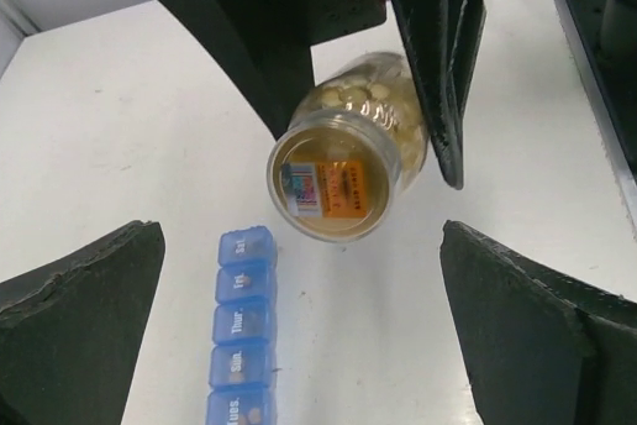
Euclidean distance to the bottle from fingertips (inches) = 1.2
